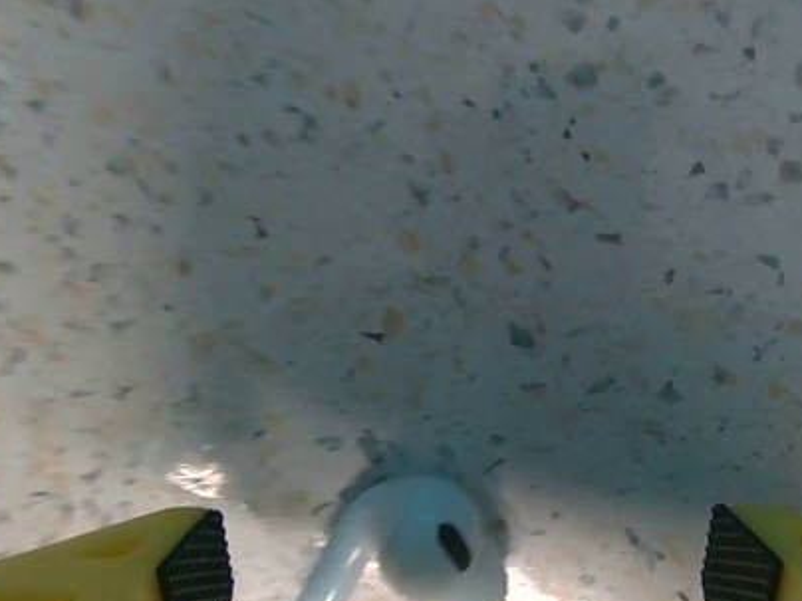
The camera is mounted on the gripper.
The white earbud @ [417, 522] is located 0.6 centimeters from the end effector's fingertips.
